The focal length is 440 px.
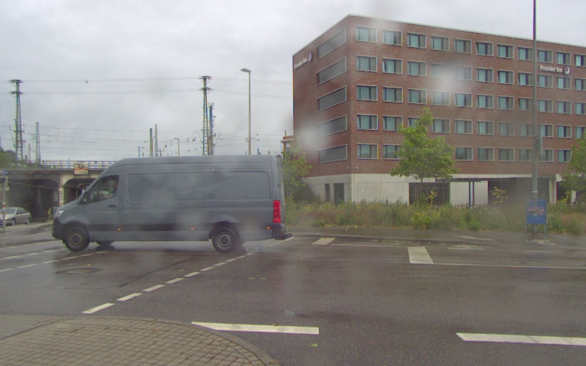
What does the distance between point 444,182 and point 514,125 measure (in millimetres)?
12442

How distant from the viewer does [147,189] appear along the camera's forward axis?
11.9 meters

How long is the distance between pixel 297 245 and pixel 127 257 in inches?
185

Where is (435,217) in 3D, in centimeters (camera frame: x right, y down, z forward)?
(581, 135, 1860)

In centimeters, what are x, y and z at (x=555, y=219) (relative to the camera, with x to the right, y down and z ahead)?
(981, 133, 1746)

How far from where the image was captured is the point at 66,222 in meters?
11.9

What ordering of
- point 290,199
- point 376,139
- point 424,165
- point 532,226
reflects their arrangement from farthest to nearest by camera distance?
point 376,139 > point 424,165 > point 532,226 > point 290,199

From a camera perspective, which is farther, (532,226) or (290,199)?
(532,226)

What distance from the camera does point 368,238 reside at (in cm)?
1398

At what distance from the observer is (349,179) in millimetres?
47080

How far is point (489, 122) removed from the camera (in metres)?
55.1

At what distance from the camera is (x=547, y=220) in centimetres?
1754

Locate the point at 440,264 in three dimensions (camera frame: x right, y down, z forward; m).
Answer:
(2.93, 1.59, 9.12)

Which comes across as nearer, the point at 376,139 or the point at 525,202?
the point at 525,202

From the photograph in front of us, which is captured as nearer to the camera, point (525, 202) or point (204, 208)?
point (204, 208)

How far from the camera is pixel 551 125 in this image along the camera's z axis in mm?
59394

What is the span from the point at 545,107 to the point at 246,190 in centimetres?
5806

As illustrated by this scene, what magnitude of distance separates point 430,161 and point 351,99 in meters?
22.6

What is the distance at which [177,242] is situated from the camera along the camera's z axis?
12.1 meters

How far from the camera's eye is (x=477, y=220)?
18.1m

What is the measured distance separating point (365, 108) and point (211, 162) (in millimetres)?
38077

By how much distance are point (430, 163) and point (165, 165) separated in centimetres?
1767

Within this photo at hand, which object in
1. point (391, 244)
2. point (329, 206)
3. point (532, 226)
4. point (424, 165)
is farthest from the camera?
point (424, 165)
